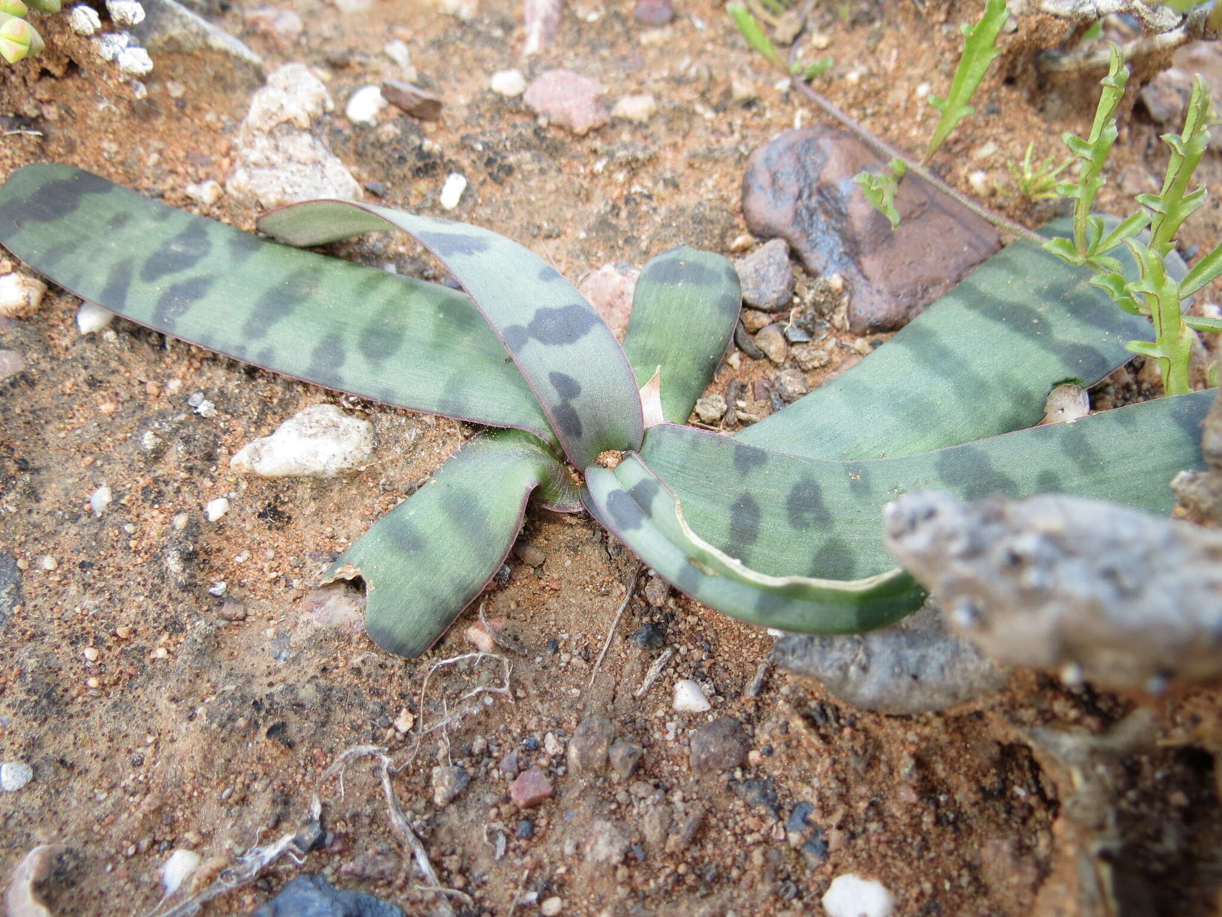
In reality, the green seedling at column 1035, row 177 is 1.4 centimeters wide.
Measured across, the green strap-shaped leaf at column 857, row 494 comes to 2.2 centimeters.
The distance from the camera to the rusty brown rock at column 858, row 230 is 16.5 centimeters.
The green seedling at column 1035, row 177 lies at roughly 16.4 centimeters from the camera.
